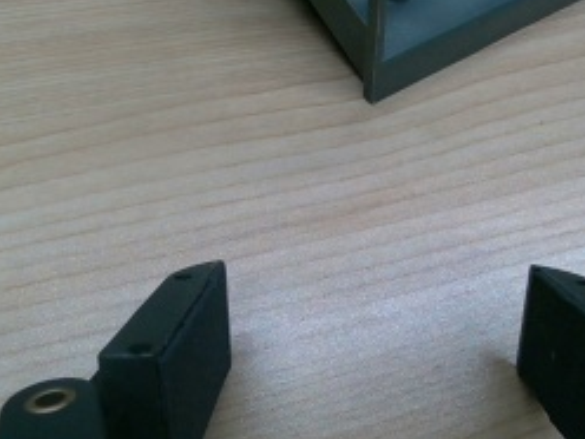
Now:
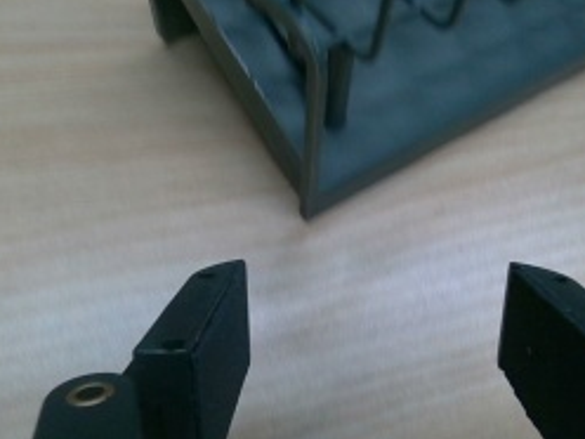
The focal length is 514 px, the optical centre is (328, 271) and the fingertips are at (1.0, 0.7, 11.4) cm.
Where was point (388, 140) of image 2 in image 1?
[458, 11]
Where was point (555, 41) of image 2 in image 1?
out of view
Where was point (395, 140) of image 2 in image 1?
[466, 11]
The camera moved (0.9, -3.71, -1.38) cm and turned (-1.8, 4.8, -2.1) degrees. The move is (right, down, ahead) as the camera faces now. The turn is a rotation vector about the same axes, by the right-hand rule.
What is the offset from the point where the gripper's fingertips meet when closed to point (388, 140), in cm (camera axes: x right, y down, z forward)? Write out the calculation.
Match in image 1: (458, 11)
Lens distortion: small
Without the rotation = (458, 11) rotated by (1.8, -4.8, 2.1) degrees = (424, 0)
Shift in y = 0 - 140 = -140 px
Pixels from centre = 0 - 271 = -271 px
Depth = (focal length * move down - pixels from centre * move ahead) / shift = (514 * (-3.71) - (-271) * (-1.38)) / (-140) = (-1906.94 - 373.98) / (-140) = -2280.92 / (-140) = 16.3 cm
Right of the camera = (x - centre x) * depth / focal length = (388 - 328) * 16.3 / 514 = 1.9 cm
Down from the camera = (y - centre y) * depth / focal length = (140 - 271) * 16.3 / 514 = -4.2 cm
From the fingertips = (right, down, depth) - fingertips = (1.9, -4.2, 16.3) - (1.0, 0.7, 11.4) = (0.9, -4.9, 4.9) cm
Between the fingers? no
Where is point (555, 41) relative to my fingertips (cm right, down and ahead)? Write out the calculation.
Match in image 1: out of view, so can't triangulate
Estimated depth: about 19.0 cm
Right of the camera = (x - centre x) * depth / focal length = (555 - 328) * 19.0 / 514 = 8.4 cm
Down from the camera = (y - centre y) * depth / focal length = (41 - 271) * 19.0 / 514 = -8.5 cm
From the fingertips = (right, down, depth) - fingertips = (8.4, -8.5, 19.0) - (1.0, 0.7, 11.4) = (7.4, -9.2, 7.6) cm
Between the fingers? no
